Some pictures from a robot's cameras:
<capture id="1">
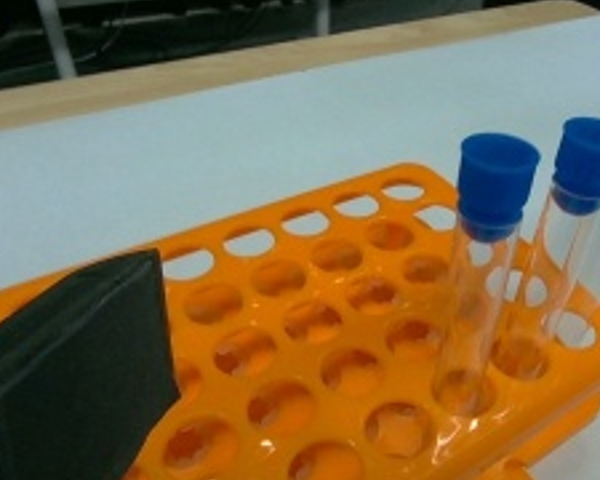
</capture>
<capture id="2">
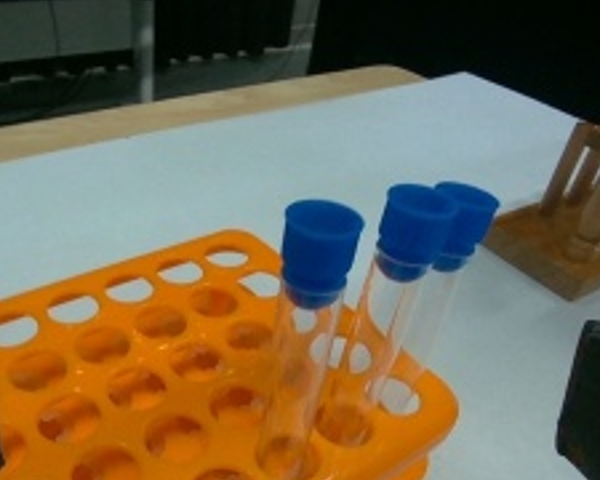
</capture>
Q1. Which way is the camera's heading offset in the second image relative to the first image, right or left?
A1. right

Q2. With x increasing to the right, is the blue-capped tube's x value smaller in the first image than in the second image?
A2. no

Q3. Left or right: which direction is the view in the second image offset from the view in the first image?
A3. right

